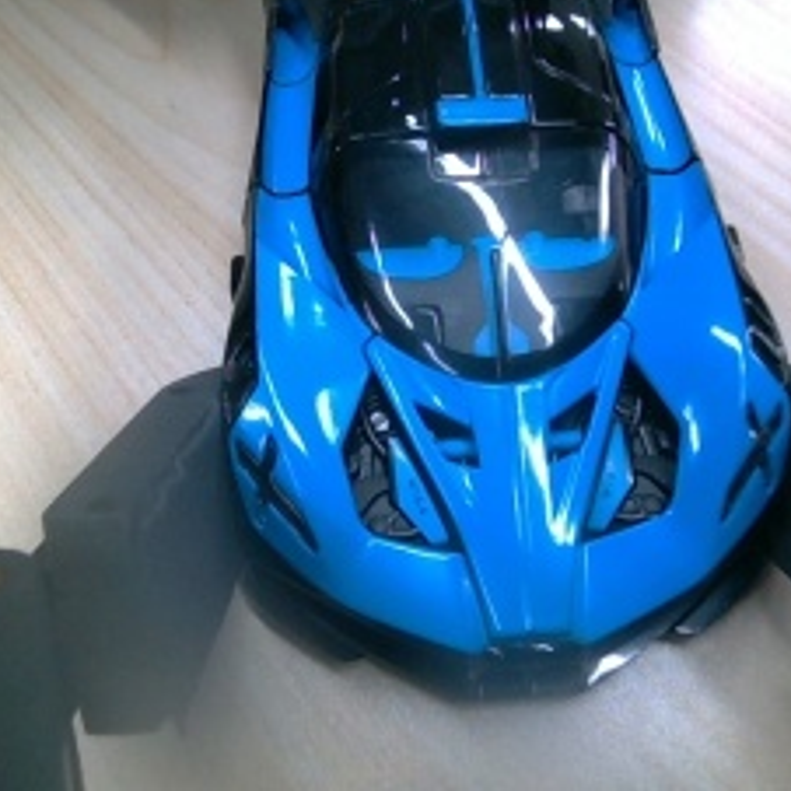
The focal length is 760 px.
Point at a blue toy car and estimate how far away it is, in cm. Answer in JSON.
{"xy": [509, 404], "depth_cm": 8.8}
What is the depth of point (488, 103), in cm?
8.6
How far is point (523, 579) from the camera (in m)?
0.083
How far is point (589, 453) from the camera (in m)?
0.087
